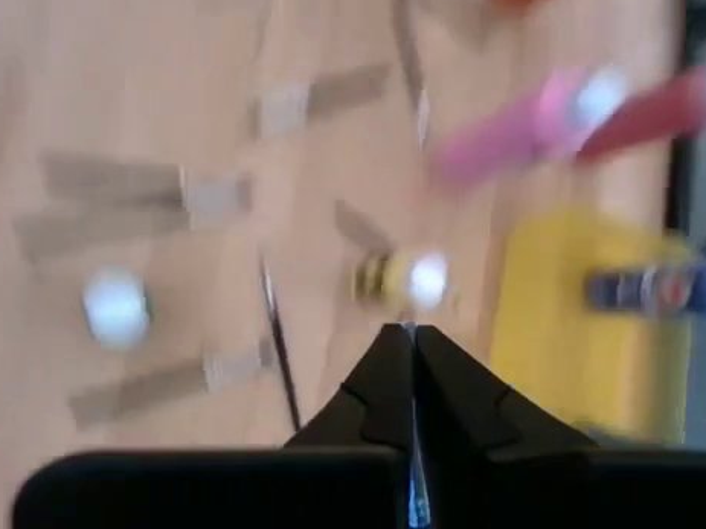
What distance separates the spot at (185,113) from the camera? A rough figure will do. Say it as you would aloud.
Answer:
thirty-seven centimetres
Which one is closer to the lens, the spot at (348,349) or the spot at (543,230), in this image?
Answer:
the spot at (348,349)
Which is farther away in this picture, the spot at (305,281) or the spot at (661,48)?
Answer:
the spot at (661,48)
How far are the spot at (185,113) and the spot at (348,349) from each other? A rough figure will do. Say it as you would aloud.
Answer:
twenty-two centimetres
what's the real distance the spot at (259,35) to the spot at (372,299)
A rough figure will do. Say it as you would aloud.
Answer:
twenty-three centimetres
